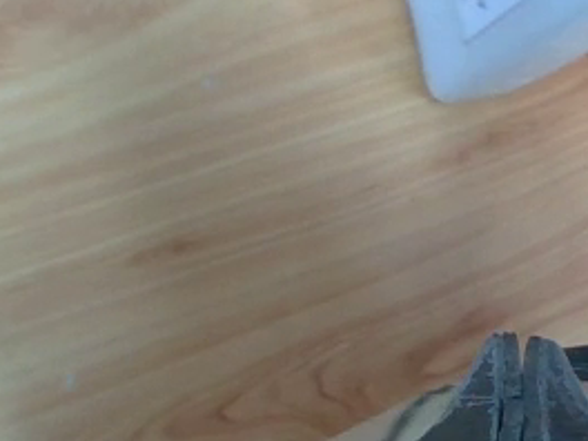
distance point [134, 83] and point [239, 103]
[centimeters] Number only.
4.0
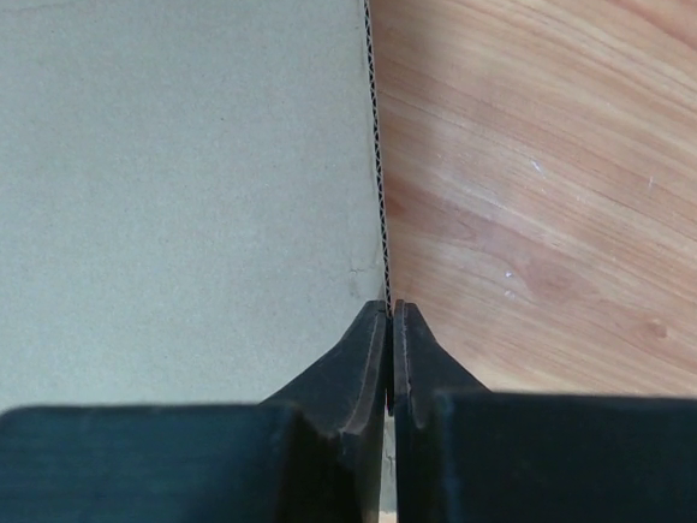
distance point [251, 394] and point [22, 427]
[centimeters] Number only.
16.3
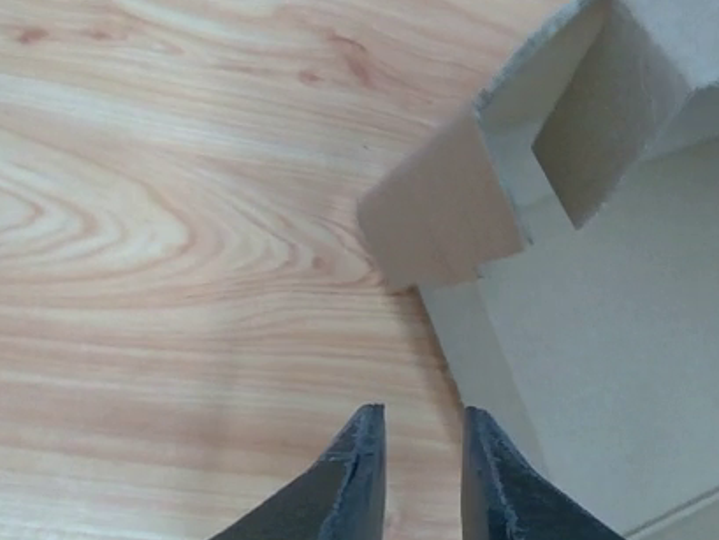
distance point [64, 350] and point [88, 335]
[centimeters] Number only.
0.9
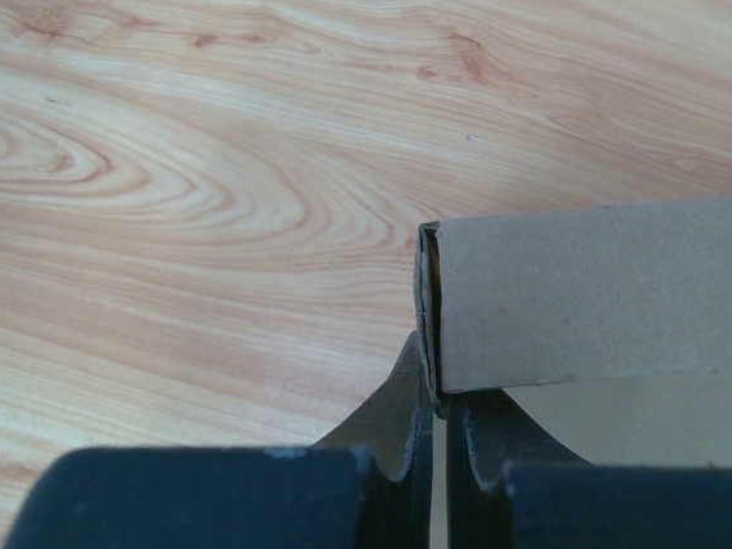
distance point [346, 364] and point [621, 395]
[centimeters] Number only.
10.8
